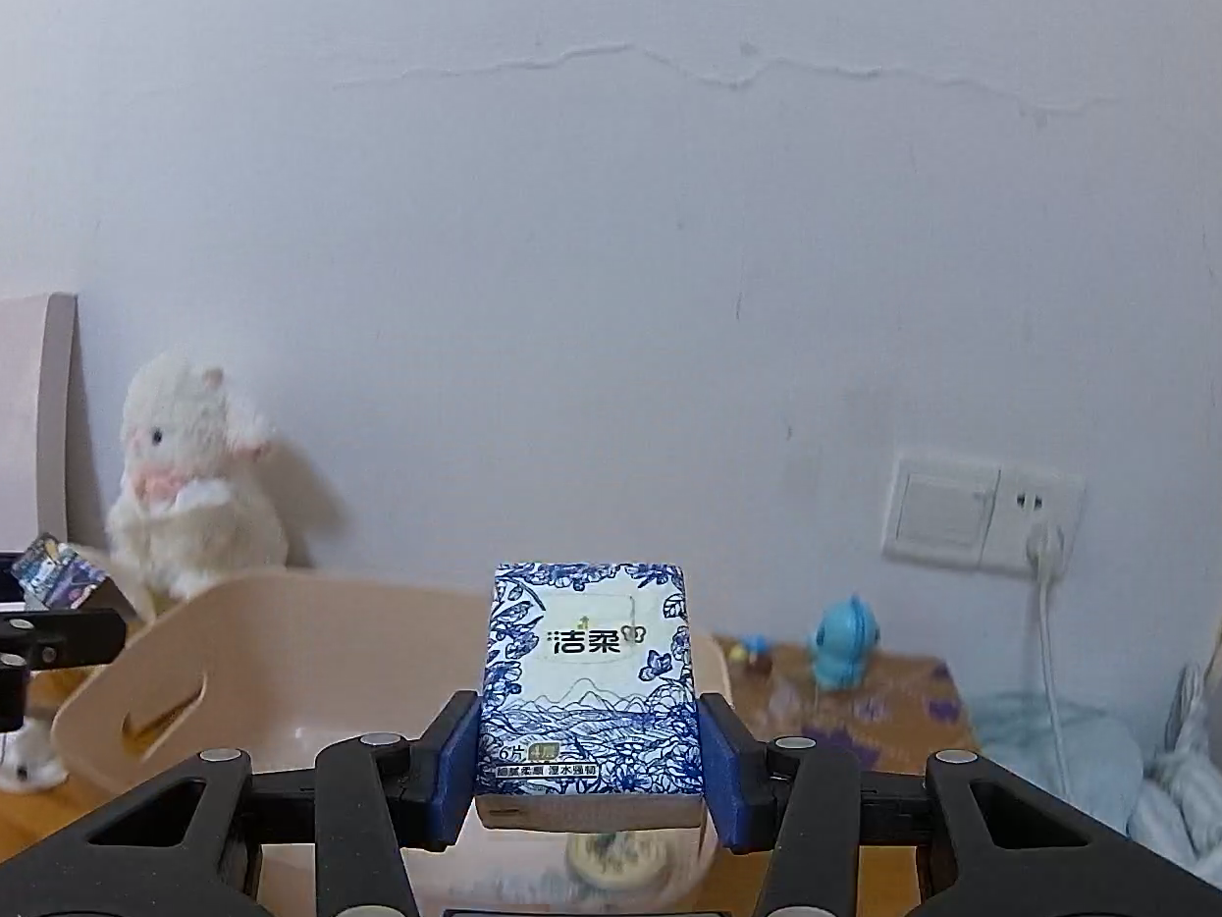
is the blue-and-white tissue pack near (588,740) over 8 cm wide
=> No.
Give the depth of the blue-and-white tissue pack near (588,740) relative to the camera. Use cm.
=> Approximately 12.8 cm.
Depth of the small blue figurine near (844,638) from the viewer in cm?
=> Approximately 51.7 cm.
